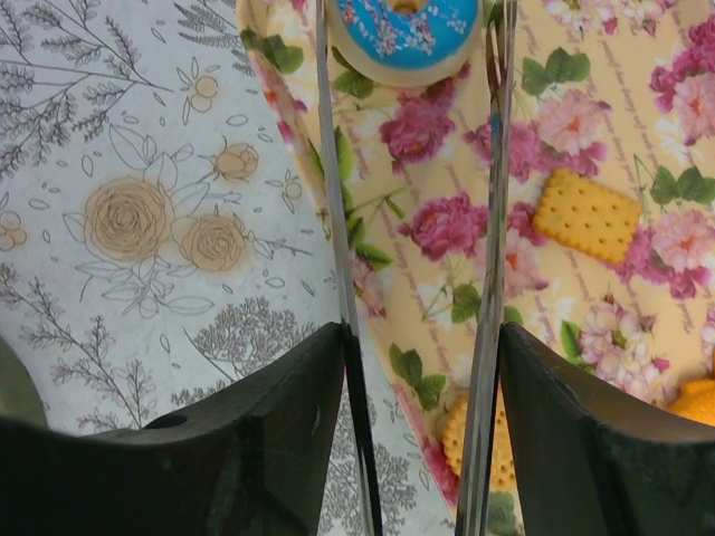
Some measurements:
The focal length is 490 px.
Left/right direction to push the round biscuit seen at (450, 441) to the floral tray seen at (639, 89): right.
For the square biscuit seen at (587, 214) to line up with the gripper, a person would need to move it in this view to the left.
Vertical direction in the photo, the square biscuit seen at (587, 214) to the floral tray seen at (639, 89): up.
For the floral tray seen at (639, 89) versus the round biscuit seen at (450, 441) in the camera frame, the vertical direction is up.
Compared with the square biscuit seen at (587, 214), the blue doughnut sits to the left in the photo.
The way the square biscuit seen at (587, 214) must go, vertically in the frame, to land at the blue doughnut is up.
